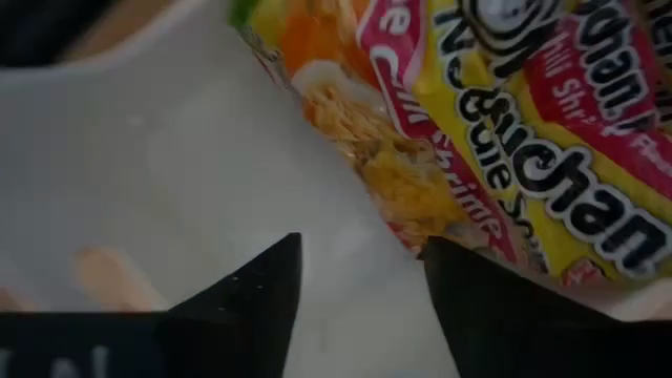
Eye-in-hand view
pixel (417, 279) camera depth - 17 centimetres
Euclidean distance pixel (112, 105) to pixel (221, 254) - 8 centimetres
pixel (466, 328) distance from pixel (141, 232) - 15 centimetres
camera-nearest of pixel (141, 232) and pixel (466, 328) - pixel (466, 328)
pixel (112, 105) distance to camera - 15 centimetres
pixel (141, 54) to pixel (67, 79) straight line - 3 centimetres
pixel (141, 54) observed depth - 15 centimetres
